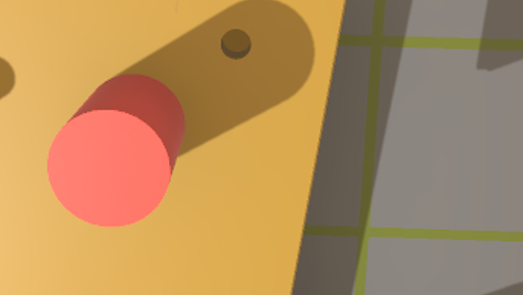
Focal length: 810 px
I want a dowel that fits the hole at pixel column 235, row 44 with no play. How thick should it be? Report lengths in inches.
0.3 inches

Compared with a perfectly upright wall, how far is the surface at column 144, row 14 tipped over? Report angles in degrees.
90°

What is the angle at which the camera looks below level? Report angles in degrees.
73°

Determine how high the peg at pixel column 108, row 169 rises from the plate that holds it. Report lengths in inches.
1.4 inches

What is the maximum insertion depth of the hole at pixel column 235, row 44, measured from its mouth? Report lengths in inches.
0.4 inches

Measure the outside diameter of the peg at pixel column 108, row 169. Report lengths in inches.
1.0 inches

